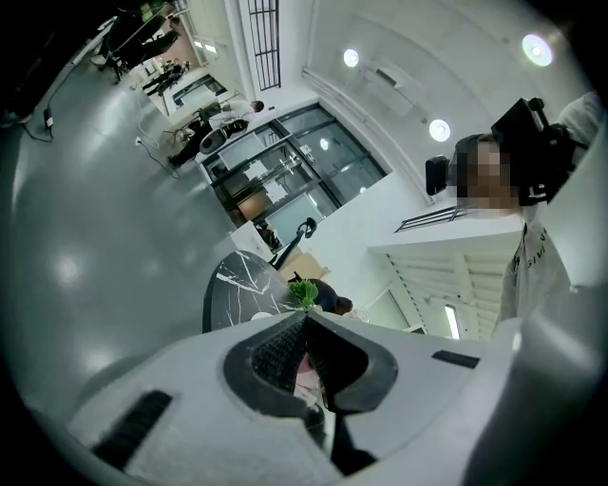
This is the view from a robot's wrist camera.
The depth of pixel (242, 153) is 344 centimeters.
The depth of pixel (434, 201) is 298 centimeters.
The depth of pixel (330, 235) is 321 centimeters.
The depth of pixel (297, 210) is 349 centimeters.
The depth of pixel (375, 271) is 323 centimeters.
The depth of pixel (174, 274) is 82 centimeters.
